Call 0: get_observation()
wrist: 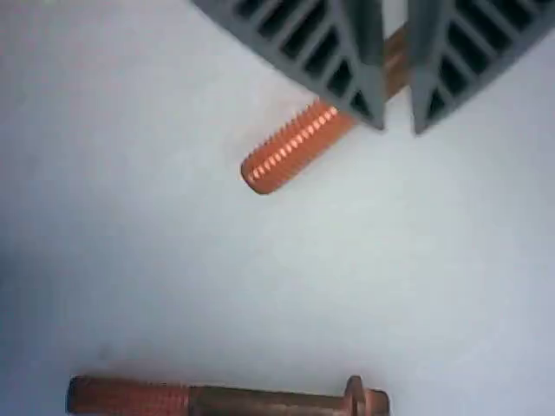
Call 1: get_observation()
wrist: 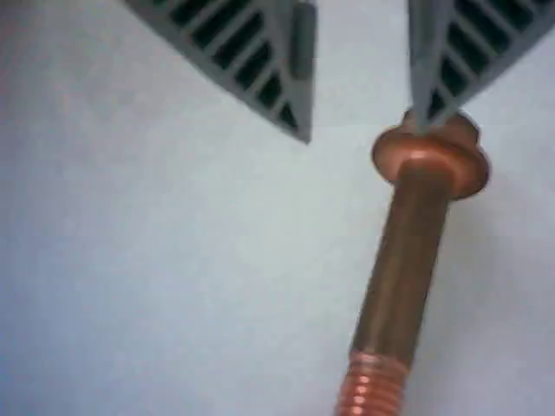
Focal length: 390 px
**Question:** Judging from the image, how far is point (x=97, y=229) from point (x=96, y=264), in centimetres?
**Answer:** Roughly 2.0 cm in a straight line.

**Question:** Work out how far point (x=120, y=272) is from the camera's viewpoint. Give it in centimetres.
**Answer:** 18.5 cm from the camera.

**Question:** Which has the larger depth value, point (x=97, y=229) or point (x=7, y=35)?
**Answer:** My answer is point (x=97, y=229).

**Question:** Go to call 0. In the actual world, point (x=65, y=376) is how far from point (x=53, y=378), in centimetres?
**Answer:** About 0.6 cm apart.

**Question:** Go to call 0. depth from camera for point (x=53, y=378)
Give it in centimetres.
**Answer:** That's 18.3 cm.

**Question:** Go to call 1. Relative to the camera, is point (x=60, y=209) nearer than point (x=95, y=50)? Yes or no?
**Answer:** no

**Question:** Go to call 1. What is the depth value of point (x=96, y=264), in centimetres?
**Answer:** It's about 18.1 cm away.

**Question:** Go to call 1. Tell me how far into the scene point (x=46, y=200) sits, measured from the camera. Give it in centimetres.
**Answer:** Maybe 16.1 cm.

